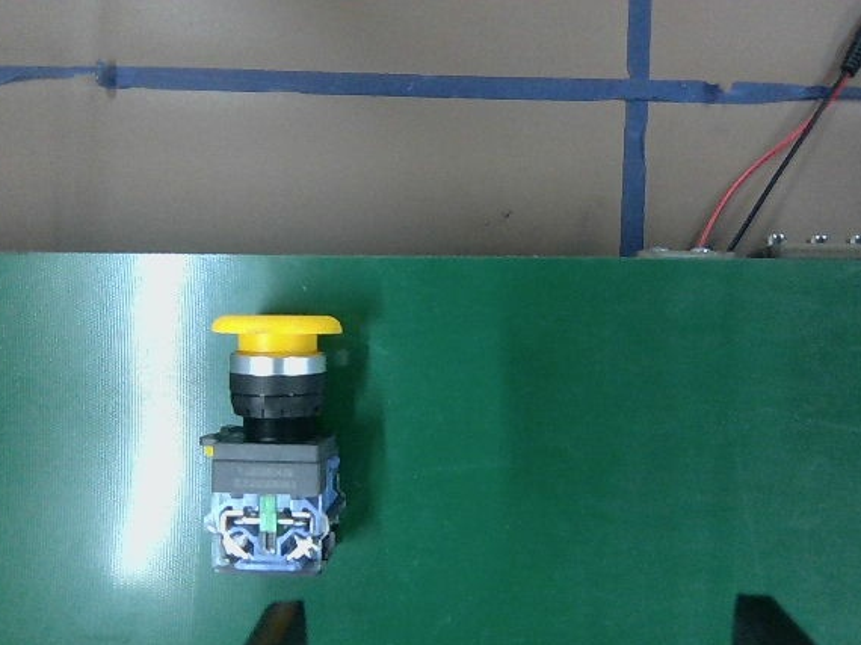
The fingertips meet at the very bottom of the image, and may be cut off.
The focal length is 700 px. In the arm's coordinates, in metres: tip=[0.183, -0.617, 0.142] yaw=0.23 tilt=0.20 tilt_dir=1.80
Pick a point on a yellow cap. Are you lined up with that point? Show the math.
Yellow cap: at (265, 334)
Going straight down, the gripper lands at: (502, 557)
Offset right in the image: about -0.073 m
Offset up in the image: about 0.074 m
Image right, in the arm's axes = (cos(yaw), sin(yaw)) = (cos(0.23), sin(0.23)) = (0.974, 0.228)
Image up, in the arm's axes = (-sin(yaw), cos(yaw)) = (-0.228, 0.974)
Move = offset right * image right + offset up * image up = -0.073 * (0.974, 0.228) + 0.074 * (-0.228, 0.974) = (-0.088, 0.055) m
Goal = tip + move = (0.183, -0.617) + (-0.088, 0.055) = (0.095, -0.562) m
Distance to move = sqrt((-0.088)^2 + 0.055^2) = 0.104 m
Lined up (within 0.02 m)? 0.104 >= 0.02, so no
